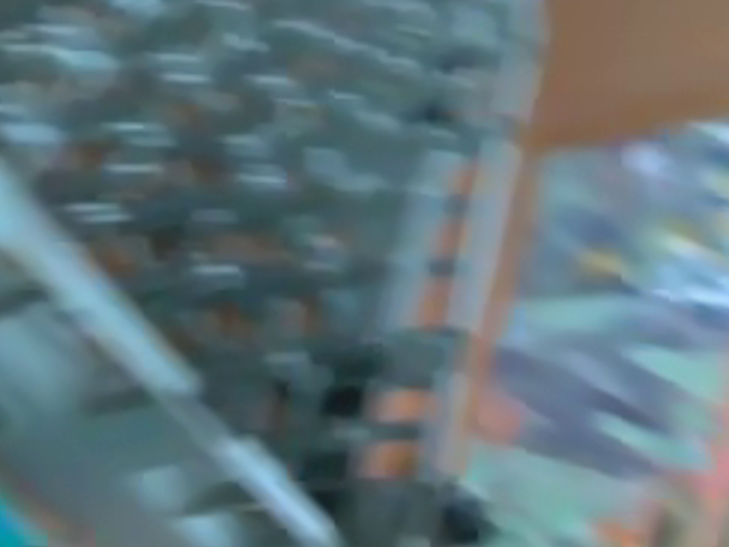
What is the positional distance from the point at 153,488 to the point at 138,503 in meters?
0.01

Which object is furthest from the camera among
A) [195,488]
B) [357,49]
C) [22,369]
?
[357,49]

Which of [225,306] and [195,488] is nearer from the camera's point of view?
[195,488]

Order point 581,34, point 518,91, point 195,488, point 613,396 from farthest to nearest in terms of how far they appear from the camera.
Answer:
point 613,396
point 581,34
point 518,91
point 195,488

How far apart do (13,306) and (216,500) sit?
106 mm

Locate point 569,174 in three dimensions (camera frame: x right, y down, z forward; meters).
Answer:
(0.199, -0.095, 0.927)

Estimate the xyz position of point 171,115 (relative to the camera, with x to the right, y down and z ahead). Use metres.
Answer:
(-0.094, -0.078, 0.485)

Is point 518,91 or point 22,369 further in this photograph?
point 518,91

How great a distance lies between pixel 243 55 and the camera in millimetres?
538

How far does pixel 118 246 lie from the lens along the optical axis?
0.45 metres

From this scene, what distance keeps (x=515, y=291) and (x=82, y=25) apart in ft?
2.15

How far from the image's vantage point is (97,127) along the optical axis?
0.44 metres

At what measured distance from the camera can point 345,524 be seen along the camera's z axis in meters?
0.45

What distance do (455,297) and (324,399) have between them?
93mm

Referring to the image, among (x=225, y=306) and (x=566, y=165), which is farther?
(x=566, y=165)

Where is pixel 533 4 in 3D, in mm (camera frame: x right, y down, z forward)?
(129, -204, 725)

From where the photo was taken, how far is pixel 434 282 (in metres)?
0.55

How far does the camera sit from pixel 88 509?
0.39m

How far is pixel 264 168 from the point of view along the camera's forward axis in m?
0.53

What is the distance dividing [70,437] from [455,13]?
1.616ft

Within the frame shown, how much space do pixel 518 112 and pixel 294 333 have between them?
0.24m

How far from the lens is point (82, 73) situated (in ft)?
1.44

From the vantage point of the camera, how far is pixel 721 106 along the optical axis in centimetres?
83.1
